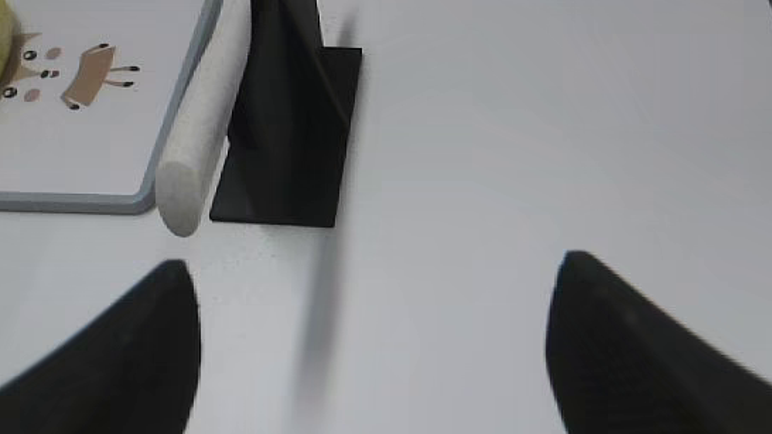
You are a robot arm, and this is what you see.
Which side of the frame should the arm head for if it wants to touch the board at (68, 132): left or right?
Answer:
left
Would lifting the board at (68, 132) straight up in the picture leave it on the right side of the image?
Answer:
no
